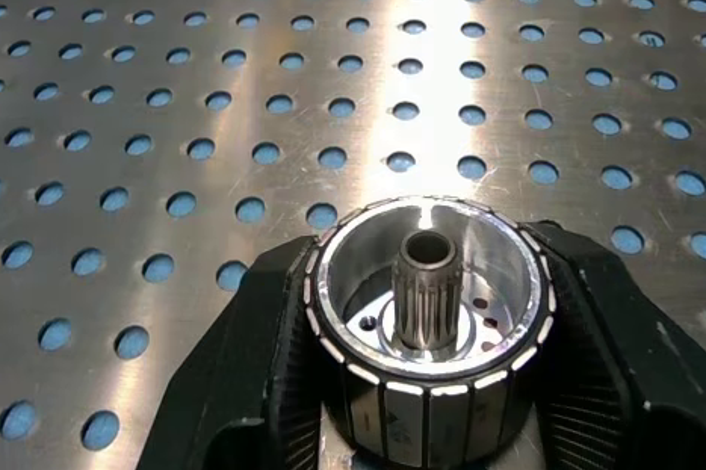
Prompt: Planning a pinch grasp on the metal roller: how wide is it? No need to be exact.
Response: 3 centimetres.

